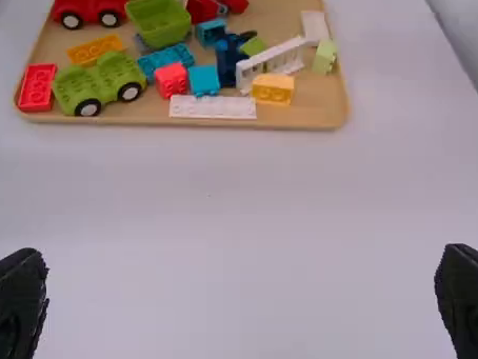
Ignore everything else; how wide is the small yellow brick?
1.9 in
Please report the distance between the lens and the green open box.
20.8 in
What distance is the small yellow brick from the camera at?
18.5 in
